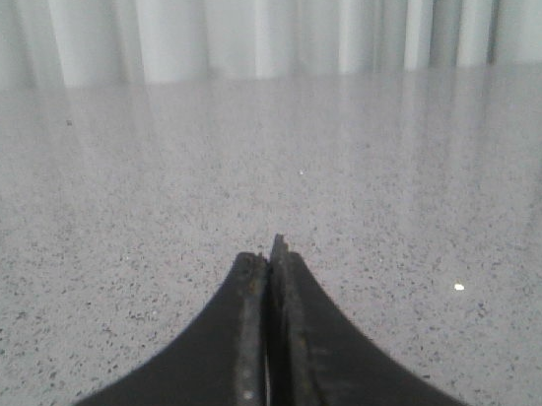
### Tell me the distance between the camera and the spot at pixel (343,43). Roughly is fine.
0.75 metres.

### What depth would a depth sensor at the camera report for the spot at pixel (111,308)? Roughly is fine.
0.26 metres.

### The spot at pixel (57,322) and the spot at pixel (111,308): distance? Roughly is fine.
0.03 metres.

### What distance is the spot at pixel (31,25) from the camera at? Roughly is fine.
0.75 metres.

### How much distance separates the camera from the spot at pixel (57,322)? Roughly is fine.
0.25 metres.

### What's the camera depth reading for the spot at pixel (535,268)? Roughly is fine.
0.27 metres.

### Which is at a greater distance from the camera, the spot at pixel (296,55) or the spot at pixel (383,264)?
The spot at pixel (296,55).

